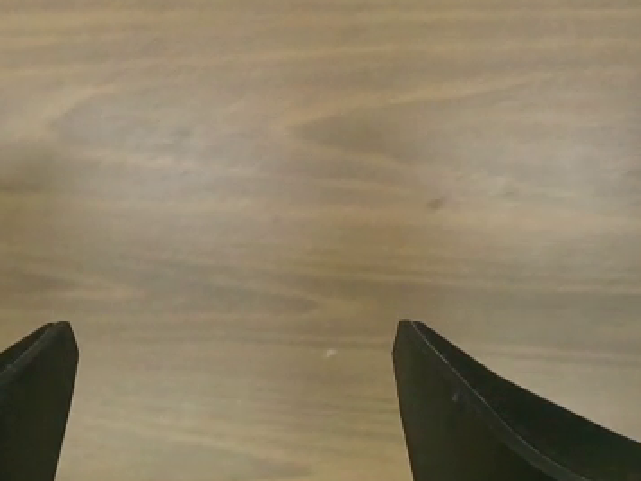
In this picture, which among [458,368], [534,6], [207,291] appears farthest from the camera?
[207,291]

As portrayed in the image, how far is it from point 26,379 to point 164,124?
19.6cm

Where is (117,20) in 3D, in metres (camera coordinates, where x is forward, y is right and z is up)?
(0.292, -0.086, 0.093)

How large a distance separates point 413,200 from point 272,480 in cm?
13.5

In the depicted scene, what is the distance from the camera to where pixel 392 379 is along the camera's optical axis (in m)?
0.296

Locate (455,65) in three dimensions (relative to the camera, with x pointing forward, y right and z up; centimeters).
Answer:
(28.1, 5.2, 6.8)

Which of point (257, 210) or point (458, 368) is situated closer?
point (458, 368)

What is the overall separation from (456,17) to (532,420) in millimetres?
218

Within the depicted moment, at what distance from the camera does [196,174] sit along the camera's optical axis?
295 mm

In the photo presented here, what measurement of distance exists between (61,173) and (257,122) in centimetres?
9.0

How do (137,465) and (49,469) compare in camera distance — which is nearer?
(49,469)

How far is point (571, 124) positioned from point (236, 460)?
7.71 inches

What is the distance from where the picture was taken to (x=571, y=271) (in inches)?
11.23

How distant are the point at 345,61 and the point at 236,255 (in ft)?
0.299

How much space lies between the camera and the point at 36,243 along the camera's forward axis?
0.999ft

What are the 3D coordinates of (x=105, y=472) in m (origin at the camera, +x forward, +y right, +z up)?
(0.312, -0.098, -0.106)

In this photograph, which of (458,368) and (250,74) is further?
(250,74)

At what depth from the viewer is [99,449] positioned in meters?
0.311

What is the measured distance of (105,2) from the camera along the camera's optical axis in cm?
29.2

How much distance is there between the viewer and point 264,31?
0.287m

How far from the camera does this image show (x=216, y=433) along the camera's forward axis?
305 millimetres

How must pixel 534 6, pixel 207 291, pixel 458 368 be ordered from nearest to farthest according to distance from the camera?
pixel 458 368, pixel 534 6, pixel 207 291

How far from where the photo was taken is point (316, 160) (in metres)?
0.290
